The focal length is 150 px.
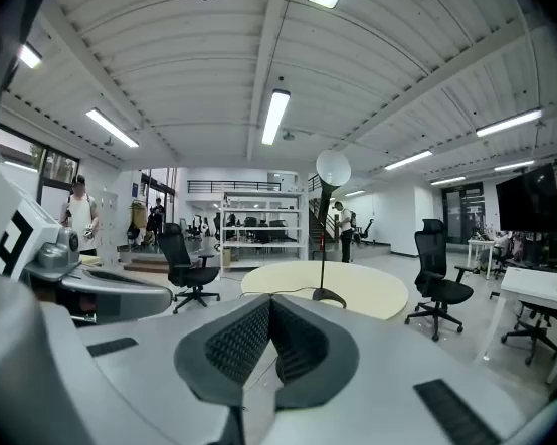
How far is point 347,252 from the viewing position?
401.8 cm

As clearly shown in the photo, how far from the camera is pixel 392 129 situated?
2328 millimetres

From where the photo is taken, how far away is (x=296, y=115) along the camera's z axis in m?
2.27

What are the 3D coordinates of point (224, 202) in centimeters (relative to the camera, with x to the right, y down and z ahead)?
(-129.1, -48.0, 352.1)

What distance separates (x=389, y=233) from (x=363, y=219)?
1295 millimetres

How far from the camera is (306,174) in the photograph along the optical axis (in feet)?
14.10

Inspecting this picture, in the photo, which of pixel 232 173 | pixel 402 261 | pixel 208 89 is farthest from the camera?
pixel 232 173

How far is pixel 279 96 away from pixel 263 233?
10.117 feet

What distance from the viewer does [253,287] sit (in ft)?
2.77

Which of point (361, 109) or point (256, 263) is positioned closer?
point (361, 109)

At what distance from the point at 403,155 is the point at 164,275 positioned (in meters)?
6.75

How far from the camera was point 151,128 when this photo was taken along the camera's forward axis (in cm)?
214.7

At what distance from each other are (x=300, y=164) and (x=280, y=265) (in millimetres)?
3667

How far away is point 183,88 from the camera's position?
1.48 m

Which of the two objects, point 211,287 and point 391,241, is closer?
point 211,287

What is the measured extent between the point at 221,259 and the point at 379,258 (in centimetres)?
480.7

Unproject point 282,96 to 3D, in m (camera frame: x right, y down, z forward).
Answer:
(0.051, -1.450, 1.459)

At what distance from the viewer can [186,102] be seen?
176.4 cm

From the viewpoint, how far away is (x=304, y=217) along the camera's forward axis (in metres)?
3.97

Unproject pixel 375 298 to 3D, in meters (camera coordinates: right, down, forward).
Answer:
(0.492, 0.388, 0.661)

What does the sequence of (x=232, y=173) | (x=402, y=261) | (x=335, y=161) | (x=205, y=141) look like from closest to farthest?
(x=335, y=161)
(x=205, y=141)
(x=402, y=261)
(x=232, y=173)

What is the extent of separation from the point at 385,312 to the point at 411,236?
5.47 metres

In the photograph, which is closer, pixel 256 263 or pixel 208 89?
pixel 208 89
